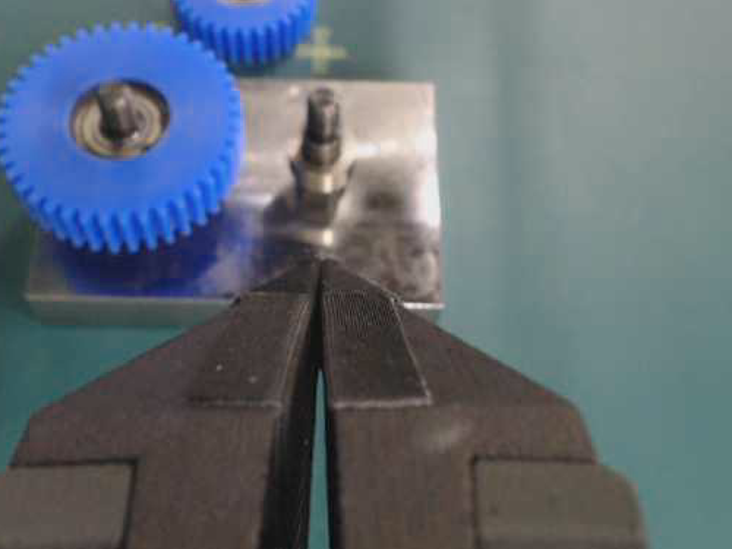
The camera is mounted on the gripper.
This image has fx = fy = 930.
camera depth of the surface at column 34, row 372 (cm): 33.1
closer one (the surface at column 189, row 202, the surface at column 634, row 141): surface at column 189, row 202
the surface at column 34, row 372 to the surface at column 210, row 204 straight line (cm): 9.7
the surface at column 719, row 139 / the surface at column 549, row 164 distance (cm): 7.5
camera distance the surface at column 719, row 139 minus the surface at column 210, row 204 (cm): 10.0
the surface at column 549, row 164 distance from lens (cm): 38.6
